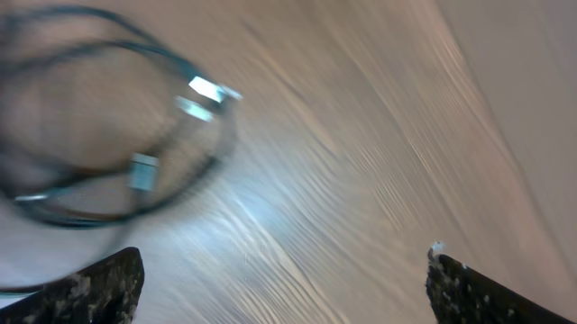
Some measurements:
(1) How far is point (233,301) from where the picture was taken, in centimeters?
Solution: 28.8 centimeters
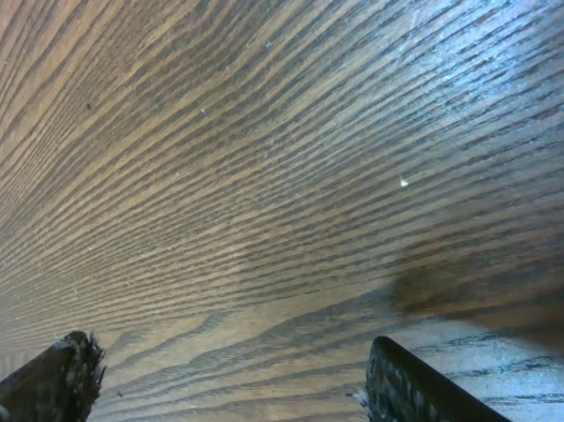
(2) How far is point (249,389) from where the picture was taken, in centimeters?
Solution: 15.8 centimeters
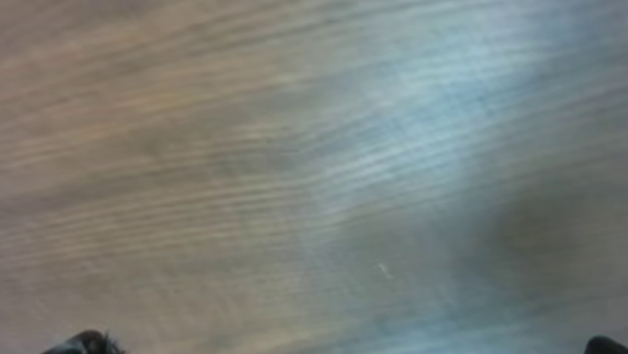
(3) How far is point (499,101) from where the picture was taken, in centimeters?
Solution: 17.9 centimeters
